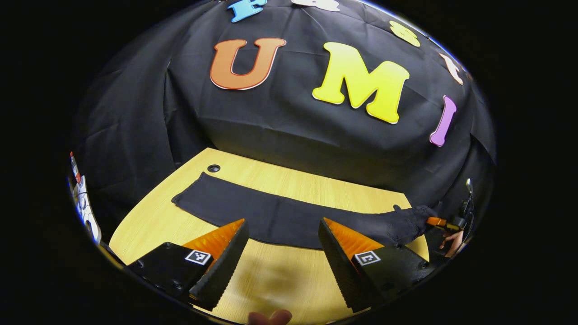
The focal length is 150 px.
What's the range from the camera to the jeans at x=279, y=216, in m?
approx. 0.40 metres

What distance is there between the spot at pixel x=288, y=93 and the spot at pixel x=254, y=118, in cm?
approx. 18 centimetres

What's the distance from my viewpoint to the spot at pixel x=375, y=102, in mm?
approx. 412 millimetres

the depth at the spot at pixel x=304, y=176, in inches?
approx. 25 inches

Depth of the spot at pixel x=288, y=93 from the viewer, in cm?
approx. 46 centimetres

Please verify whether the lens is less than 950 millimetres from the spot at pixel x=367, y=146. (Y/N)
Y

